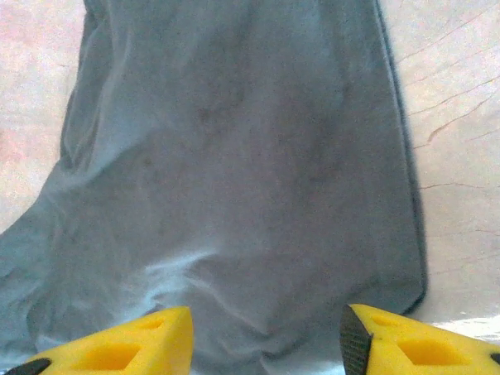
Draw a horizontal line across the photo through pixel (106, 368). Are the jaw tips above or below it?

Above.

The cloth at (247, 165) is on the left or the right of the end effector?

Left.

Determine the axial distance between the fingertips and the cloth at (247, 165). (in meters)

0.137 m.

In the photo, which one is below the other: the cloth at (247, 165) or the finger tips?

The finger tips.

